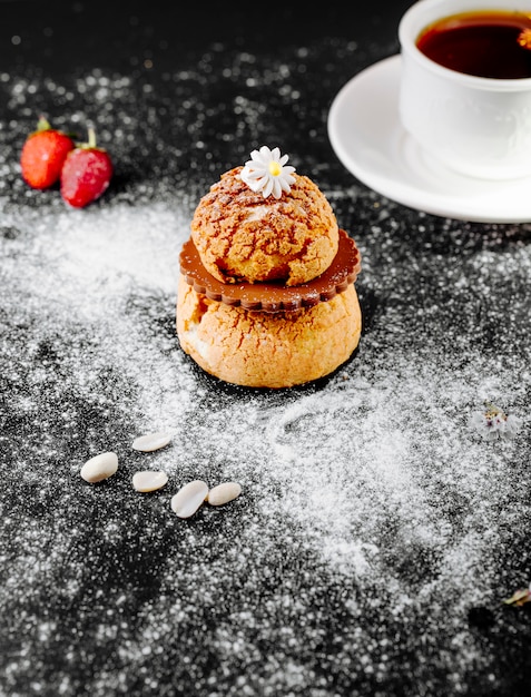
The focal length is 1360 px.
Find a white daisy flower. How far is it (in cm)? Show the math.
Position in the image: (268, 173)
Endpoints: (247, 160), (291, 187)
Apparent size = sqrt((291 - 247)**2 + (187 - 160)**2) = 52 px
Actual size ~ 2.0 cm
Distance from the camera = focal length * actual size / apparent size = 1360 * 2.0 / 52 = 52.3 cm
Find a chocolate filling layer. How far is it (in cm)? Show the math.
Position in the image: (275, 290)
Endpoints: (190, 285), (355, 278)
Apparent size = sqrt((355 - 190)**2 + (285 - 278)**2) = 165 px
Actual size ~ 6.5 cm
Distance from the camera = focal length * actual size / apparent size = 1360 * 6.5 / 165 = 53.6 cm
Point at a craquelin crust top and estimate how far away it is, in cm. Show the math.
Position in the image: (264, 232)
Endpoints: (192, 226), (337, 237)
Apparent size = sqrt((337 - 192)**2 + (237 - 226)**2) = 145 px
Actual size ~ 5.7 cm
Distance from the camera = focal length * actual size / apparent size = 1360 * 5.7 / 145 = 53.5 cm
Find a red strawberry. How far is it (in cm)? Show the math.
Position in the image: (86, 173)
Endpoints: (75, 207), (92, 130)
Apparent size = sqrt((92 - 75)**2 + (207 - 130)**2) = 79 px
Actual size ~ 3.8 cm
Distance from the camera = focal length * actual size / apparent size = 1360 * 3.8 / 79 = 65.4 cm
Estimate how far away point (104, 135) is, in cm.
72.3
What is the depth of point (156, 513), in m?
0.520
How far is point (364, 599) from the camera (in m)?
0.489
